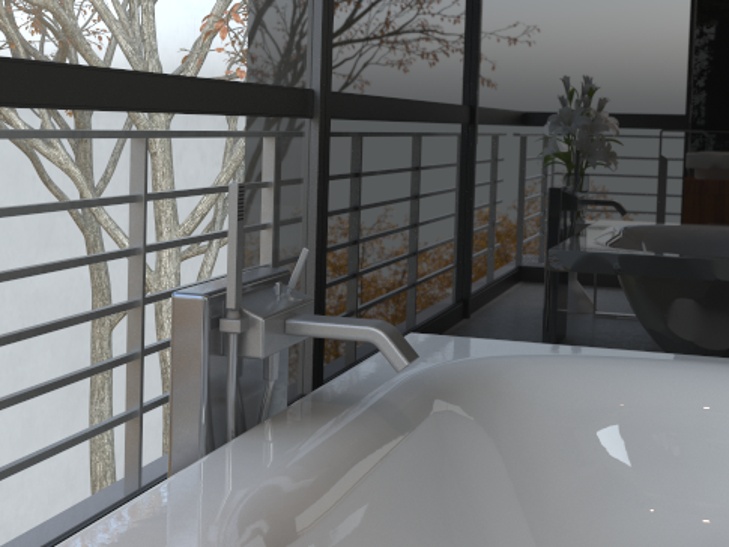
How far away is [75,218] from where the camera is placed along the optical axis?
17.1 m

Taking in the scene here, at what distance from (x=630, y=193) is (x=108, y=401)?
45.9 ft

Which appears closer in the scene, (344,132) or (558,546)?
(558,546)

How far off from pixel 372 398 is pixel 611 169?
6.48 feet

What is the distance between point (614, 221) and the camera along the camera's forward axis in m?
4.08

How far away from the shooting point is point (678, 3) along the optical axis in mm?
3973

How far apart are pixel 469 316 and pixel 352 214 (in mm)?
491

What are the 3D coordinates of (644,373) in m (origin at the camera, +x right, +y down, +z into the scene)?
(0.56, 0.20, 2.79)

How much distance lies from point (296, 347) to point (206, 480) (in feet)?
18.3

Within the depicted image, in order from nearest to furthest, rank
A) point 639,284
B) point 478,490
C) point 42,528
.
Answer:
point 478,490 < point 639,284 < point 42,528

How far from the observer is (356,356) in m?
4.34

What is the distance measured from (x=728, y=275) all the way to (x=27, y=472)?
208cm

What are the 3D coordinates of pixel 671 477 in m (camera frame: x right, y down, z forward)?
(0.60, 0.40, 2.72)

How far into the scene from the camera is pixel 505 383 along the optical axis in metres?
2.72

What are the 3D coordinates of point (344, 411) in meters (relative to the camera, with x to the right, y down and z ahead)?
(-0.03, 0.22, 2.20)

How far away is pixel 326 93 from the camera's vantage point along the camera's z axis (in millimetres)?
4275

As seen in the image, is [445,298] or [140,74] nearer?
[140,74]

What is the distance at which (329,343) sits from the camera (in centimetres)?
436

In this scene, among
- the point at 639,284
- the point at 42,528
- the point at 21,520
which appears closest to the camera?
the point at 21,520

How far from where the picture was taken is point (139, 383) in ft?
17.8

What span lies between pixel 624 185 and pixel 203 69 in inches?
59.7

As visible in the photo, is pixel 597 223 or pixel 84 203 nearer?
pixel 597 223

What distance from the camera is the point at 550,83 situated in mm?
4090
